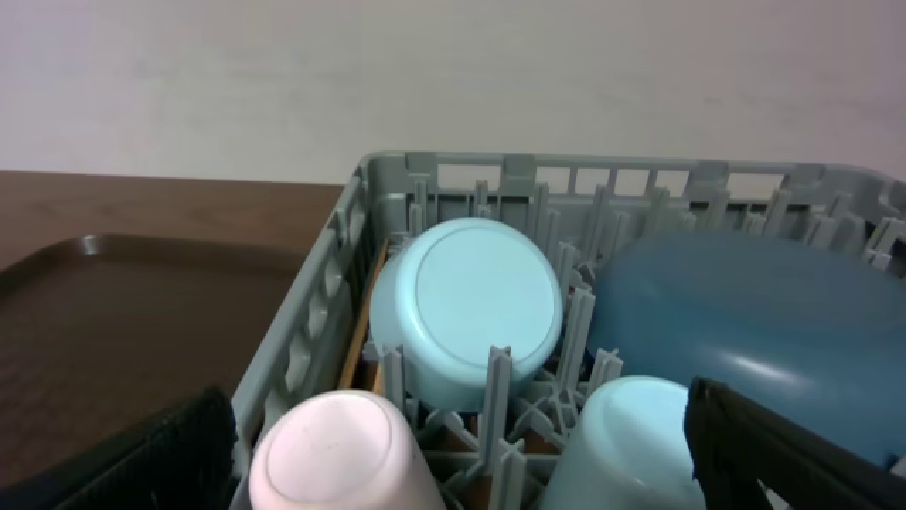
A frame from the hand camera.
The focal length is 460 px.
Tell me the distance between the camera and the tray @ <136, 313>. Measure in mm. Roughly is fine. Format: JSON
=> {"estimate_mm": 377}
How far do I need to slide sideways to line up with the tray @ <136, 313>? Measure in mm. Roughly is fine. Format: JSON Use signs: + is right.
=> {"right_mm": -260}
